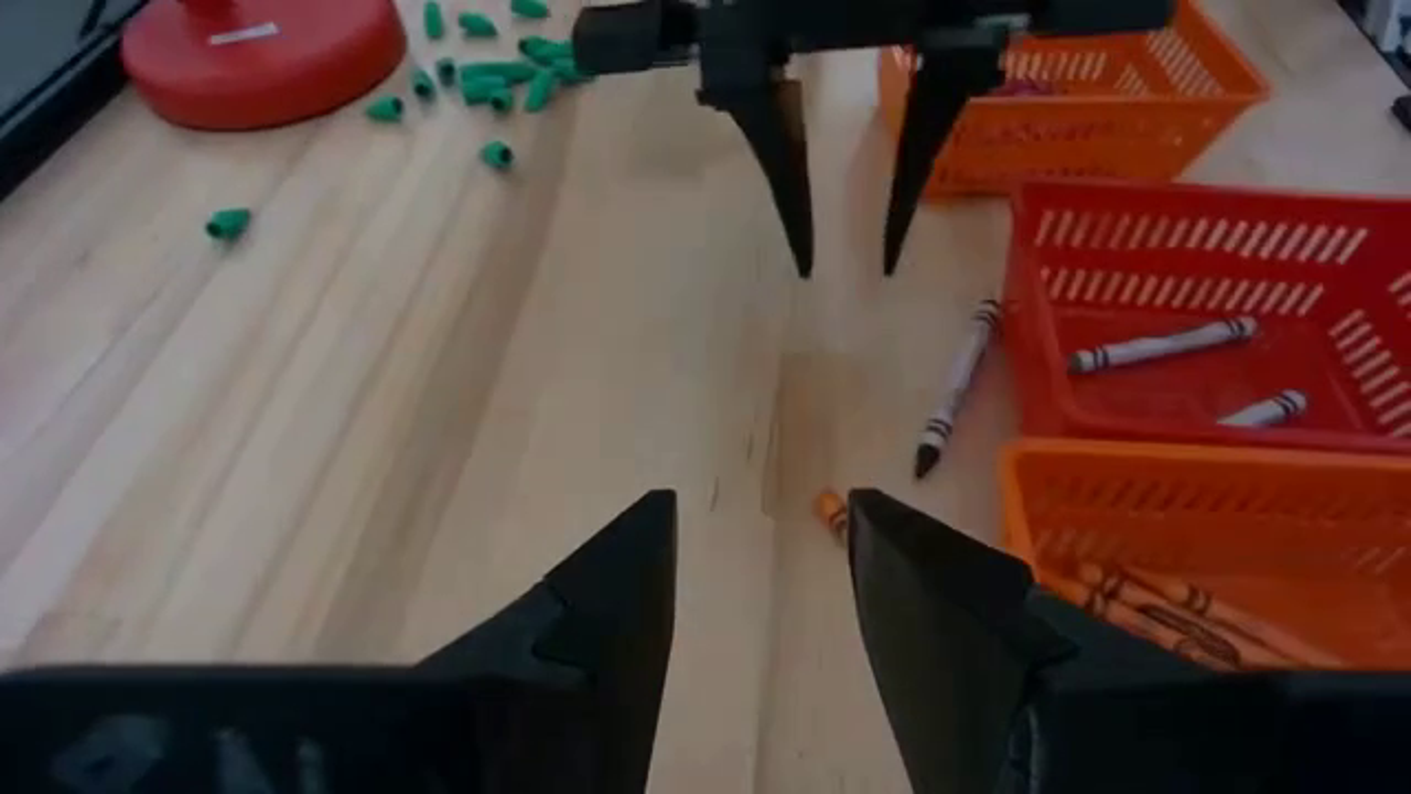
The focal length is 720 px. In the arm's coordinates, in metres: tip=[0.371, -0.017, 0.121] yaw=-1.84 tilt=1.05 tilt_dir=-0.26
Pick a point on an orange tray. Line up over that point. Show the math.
Orange tray: at (1149, 120)
Spot straight below the gripper: (750, 748)
Offset right in the picture ~ 0.177 m
Offset up in the picture ~ 0.234 m
Picture right, in the arm's axes = (cos(yaw), sin(yaw)) = (cos(-1.84), sin(-1.84)) = (-0.266, -0.964)
Picture up, in the arm's axes = (-sin(yaw), cos(yaw)) = (0.964, -0.266)
Move = offset right * picture right + offset up * picture up = 0.177 * (-0.266, -0.964) + 0.234 * (0.964, -0.266) = (0.178, -0.233) m
New position = tip + move = (0.371, -0.017) + (0.178, -0.233) = (0.549, -0.250) m
Length of the move = sqrt(0.178**2 + (-0.233)**2) = 0.293 m
Already lined up (within 0.02 m)? 0.293 >= 0.02, so no
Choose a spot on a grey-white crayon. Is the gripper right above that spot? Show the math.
Grey-white crayon: at (1231, 329)
Spot straight below the gripper: (750, 748)
Offset right in the picture ~ 0.195 m
Offset up in the picture ~ 0.148 m
Picture right, in the arm's axes = (cos(yaw), sin(yaw)) = (cos(-1.84), sin(-1.84)) = (-0.266, -0.964)
Picture up, in the arm's axes = (-sin(yaw), cos(yaw)) = (0.964, -0.266)
Move = offset right * picture right + offset up * picture up = 0.195 * (-0.266, -0.964) + 0.148 * (0.964, -0.266) = (0.091, -0.227) m
New position = tip + move = (0.371, -0.017) + (0.091, -0.227) = (0.462, -0.244) m
Length of the move = sqrt(0.091**2 + (-0.227)**2) = 0.245 m
Lined up (within 0.02 m)? 0.245 >= 0.02, so no
